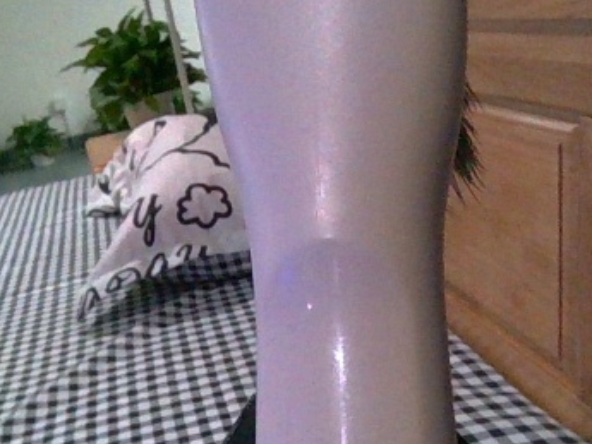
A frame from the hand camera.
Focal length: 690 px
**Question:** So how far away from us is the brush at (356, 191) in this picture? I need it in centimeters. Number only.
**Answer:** 8

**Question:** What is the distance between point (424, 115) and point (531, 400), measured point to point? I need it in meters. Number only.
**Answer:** 0.60

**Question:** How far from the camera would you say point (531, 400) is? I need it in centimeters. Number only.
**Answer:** 62

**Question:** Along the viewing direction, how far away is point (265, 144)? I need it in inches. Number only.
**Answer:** 3

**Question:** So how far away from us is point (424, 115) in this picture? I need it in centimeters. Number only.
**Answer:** 8

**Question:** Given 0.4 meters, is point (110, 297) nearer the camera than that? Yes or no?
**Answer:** no

